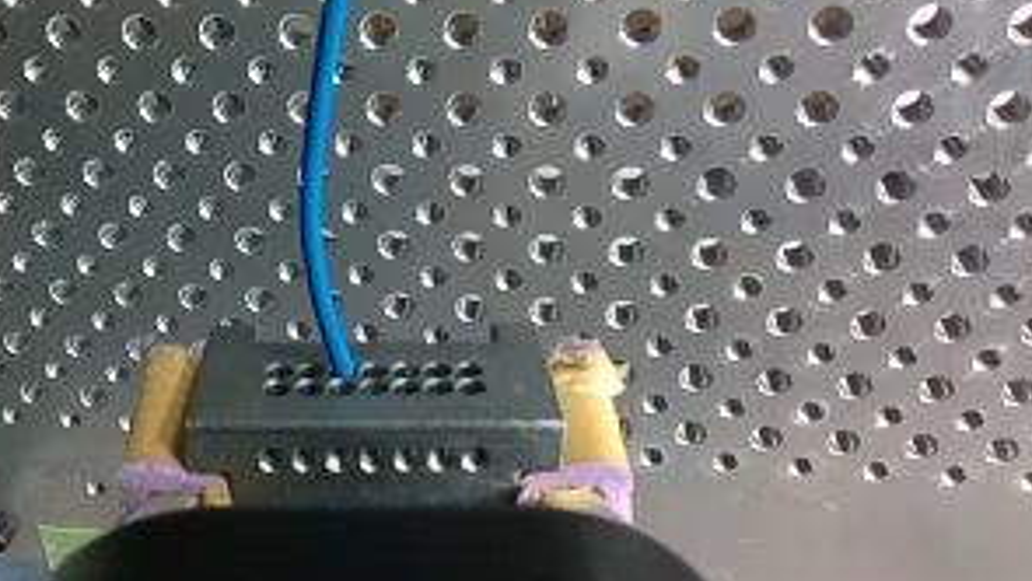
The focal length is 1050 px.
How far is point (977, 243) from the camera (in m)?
0.250
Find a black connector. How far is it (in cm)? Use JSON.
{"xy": [372, 414], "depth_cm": 10.8}
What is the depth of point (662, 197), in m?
0.258
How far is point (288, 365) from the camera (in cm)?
11.6
